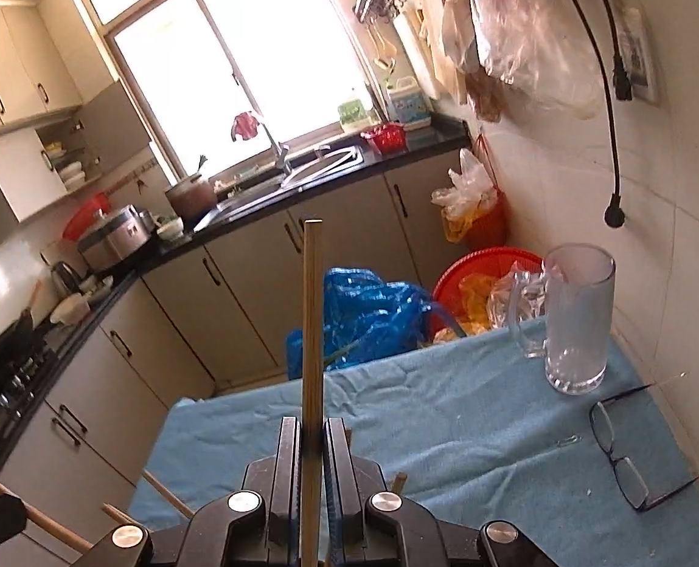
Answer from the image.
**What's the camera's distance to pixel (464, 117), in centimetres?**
116 centimetres

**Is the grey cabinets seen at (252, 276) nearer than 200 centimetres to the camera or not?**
yes

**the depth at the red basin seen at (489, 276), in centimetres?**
85 centimetres

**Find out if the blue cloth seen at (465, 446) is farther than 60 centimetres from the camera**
no

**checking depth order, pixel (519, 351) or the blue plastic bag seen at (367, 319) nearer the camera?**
pixel (519, 351)

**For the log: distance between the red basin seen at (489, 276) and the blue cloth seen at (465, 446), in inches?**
22 inches

